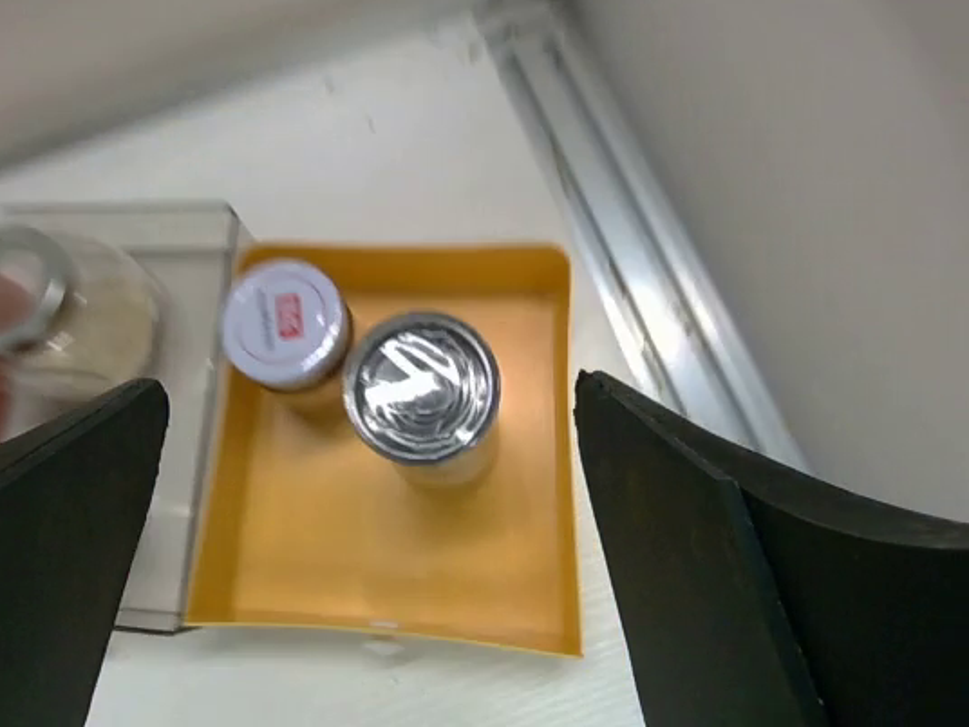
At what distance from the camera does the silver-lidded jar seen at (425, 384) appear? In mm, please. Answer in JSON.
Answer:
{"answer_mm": 283}
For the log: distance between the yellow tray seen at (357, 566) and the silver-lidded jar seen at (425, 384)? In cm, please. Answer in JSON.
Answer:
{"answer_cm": 15.5}
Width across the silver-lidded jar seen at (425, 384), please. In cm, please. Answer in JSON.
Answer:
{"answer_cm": 6.3}
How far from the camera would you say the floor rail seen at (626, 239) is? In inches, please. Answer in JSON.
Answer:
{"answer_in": 17.2}
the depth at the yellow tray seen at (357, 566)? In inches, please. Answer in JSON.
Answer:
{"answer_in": 15.2}
